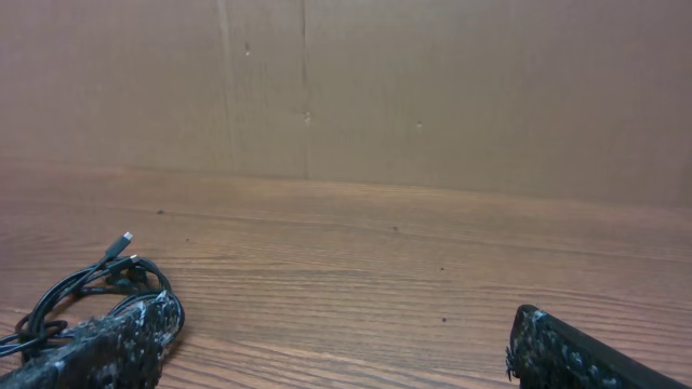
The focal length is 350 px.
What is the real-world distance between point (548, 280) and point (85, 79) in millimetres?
828

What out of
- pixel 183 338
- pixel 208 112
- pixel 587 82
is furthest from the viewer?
pixel 208 112

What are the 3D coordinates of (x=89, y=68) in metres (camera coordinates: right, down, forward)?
(-0.475, -0.232, 0.649)

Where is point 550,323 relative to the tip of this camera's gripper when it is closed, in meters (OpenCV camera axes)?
(0.048, -0.005, -0.015)

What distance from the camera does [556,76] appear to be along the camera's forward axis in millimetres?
526

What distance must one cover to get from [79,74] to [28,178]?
0.226m

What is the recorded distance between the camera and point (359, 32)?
1.806 feet

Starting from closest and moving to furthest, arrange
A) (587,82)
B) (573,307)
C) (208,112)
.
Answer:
(573,307), (587,82), (208,112)

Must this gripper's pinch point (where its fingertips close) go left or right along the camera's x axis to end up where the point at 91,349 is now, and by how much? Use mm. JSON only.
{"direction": "left", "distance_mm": 48}

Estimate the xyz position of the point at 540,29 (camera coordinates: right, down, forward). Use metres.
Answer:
(0.288, -0.238, 0.508)

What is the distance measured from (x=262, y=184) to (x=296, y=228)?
0.175 meters

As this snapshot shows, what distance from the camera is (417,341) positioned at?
317 millimetres

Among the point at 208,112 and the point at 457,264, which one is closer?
the point at 457,264

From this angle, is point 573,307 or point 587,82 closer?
point 573,307

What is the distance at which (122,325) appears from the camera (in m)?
0.076

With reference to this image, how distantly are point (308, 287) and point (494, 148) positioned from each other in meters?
0.393

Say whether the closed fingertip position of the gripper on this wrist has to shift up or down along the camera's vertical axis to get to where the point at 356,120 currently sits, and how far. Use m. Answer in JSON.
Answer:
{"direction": "up", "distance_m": 0.159}

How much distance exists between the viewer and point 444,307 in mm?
357

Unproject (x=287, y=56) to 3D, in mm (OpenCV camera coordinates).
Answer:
(-93, -226, 582)

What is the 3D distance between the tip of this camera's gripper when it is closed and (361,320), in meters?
0.262

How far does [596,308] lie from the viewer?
13.89 inches

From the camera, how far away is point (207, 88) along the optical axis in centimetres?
62.6

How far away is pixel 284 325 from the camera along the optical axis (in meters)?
0.335

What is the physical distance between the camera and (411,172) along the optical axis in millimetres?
621

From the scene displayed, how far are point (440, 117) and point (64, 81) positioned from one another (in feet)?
2.322

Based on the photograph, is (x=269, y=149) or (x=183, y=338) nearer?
(x=183, y=338)

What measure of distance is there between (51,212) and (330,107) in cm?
47.5
